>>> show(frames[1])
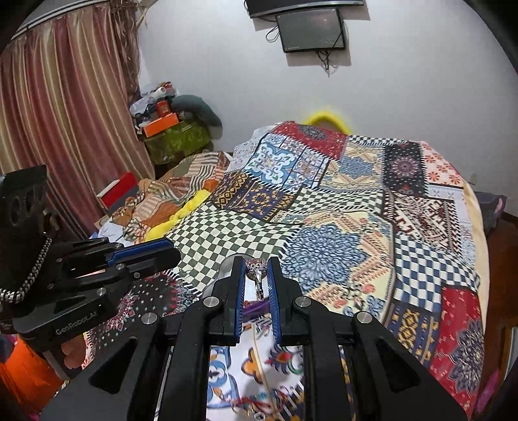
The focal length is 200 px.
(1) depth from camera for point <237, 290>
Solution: 88 mm.
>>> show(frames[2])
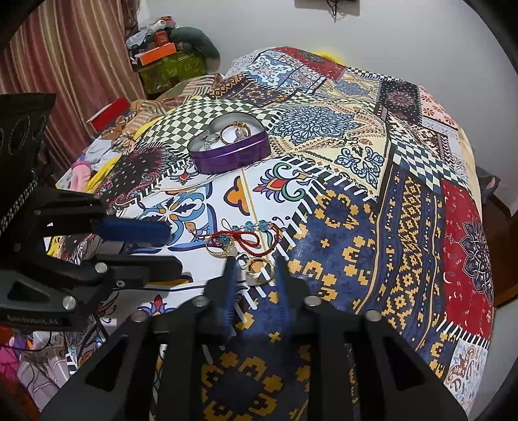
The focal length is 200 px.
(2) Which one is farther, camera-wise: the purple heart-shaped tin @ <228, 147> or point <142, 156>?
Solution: Point <142, 156>.
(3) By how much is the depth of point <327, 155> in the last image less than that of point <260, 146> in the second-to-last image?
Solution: 396 mm.
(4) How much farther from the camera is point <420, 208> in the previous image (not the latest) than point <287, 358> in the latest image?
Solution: 290 mm.
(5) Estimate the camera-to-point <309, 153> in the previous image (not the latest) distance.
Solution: 575 mm.
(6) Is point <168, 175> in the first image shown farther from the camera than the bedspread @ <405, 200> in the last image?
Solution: Yes.
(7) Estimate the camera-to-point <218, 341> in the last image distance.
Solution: 66 mm.
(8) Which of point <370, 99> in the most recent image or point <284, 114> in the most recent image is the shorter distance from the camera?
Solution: Point <284, 114> in the most recent image.
